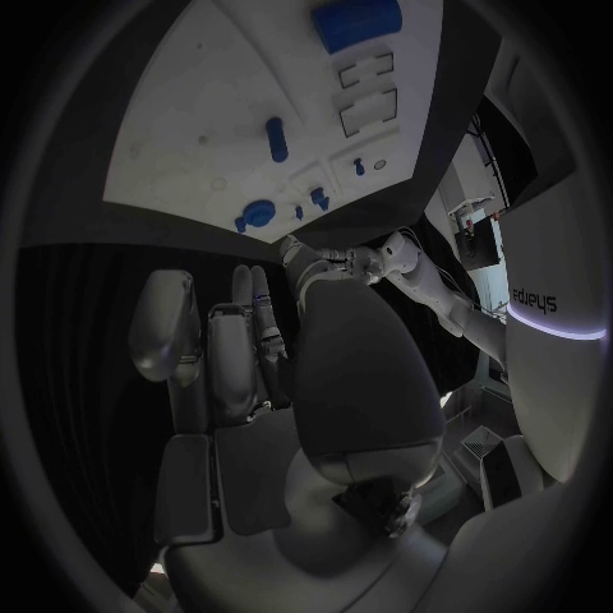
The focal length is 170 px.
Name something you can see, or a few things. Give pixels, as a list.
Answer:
- board (217,115)

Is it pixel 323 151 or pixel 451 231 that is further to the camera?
pixel 451 231

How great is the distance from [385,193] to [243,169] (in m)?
0.335

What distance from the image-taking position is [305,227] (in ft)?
1.455

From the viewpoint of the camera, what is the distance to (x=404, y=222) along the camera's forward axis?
0.605 metres

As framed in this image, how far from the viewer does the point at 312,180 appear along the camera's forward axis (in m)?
0.258

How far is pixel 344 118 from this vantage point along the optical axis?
13.9cm

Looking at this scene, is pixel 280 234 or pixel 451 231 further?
pixel 451 231

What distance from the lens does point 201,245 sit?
33.6cm

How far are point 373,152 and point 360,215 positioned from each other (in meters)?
0.250

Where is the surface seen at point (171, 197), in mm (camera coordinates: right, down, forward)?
(-183, -122, 182)

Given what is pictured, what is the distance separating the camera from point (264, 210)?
0.286m

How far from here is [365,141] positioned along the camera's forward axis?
0.629 ft

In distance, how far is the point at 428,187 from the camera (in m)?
0.349

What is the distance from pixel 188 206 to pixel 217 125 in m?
0.138

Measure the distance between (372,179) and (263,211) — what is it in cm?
21.6

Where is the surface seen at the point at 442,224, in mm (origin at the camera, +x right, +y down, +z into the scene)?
(1296, -601, 1209)

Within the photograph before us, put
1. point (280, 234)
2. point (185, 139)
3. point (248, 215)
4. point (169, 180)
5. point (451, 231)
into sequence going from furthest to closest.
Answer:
point (451, 231), point (280, 234), point (248, 215), point (169, 180), point (185, 139)
